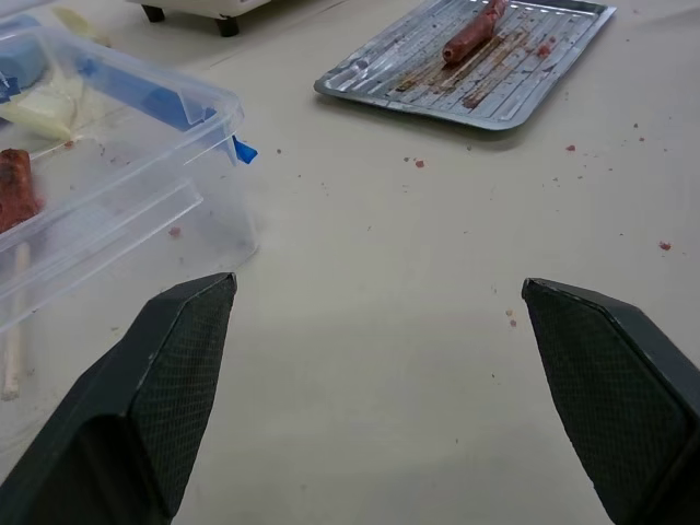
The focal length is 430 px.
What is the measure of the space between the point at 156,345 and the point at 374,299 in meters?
0.137

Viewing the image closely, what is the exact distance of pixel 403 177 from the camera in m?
0.256

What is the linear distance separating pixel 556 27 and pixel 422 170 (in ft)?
0.697

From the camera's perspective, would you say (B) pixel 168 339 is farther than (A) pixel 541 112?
No

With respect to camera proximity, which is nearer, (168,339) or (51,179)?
(168,339)

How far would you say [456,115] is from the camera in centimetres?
27.1

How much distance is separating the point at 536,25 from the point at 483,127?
0.179 metres

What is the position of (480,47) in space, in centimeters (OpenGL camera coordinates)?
(10.9, 17.9, -34.7)

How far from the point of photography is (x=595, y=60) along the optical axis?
31.6cm

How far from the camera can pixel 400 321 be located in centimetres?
18.3

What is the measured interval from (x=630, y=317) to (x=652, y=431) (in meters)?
0.019

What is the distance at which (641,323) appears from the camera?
0.071 meters

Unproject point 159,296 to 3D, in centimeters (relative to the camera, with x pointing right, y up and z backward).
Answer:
(-3.3, -0.5, -7.7)

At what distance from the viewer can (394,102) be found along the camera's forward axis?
0.976ft

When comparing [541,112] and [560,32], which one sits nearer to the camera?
[541,112]

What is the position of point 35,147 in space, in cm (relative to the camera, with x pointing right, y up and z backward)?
(-23.6, 9.2, -32.7)

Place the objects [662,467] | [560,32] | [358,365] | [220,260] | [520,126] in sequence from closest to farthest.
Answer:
[662,467], [358,365], [220,260], [520,126], [560,32]

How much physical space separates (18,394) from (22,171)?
0.598 ft

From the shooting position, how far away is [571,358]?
8.2cm

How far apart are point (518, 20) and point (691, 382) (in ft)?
1.330

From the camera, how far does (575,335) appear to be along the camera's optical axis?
0.081 m

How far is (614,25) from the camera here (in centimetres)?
35.1

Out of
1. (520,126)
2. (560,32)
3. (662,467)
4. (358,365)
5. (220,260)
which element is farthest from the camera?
(560,32)
